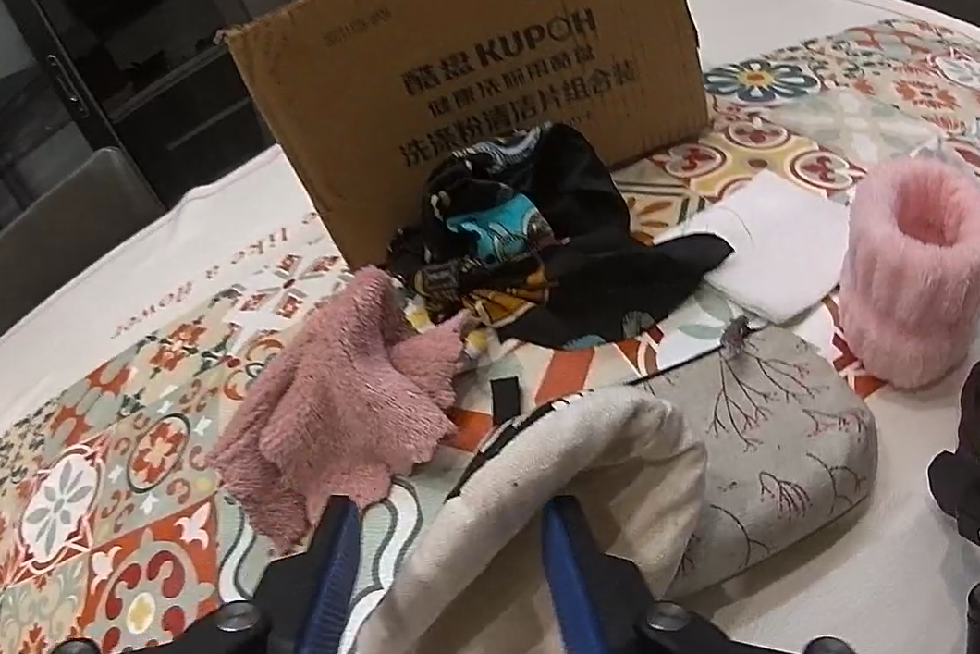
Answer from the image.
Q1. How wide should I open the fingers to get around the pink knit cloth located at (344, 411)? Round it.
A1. The breadth of the pink knit cloth located at (344, 411) is about 7 cm.

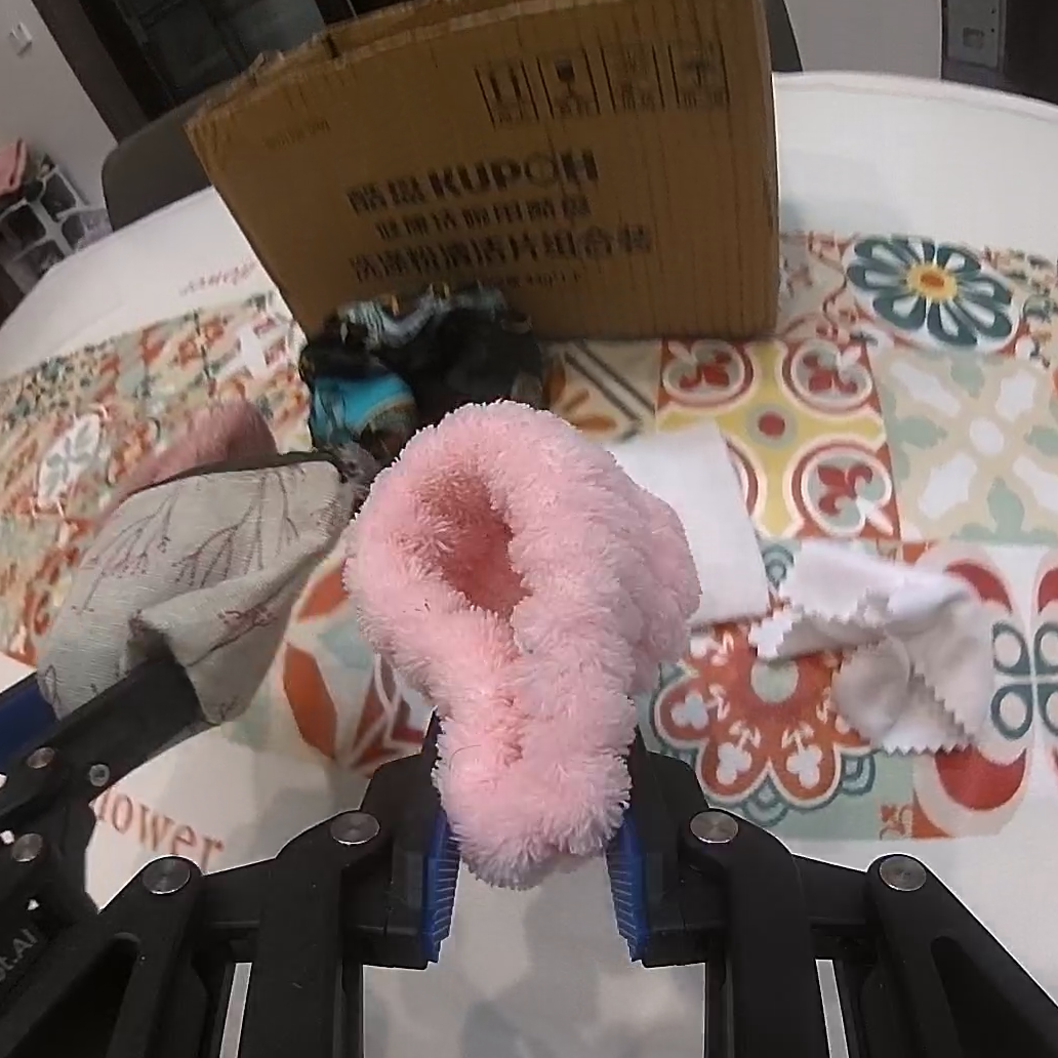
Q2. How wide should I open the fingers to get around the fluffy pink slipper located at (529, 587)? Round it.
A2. The breadth of the fluffy pink slipper located at (529, 587) is about 5 cm.

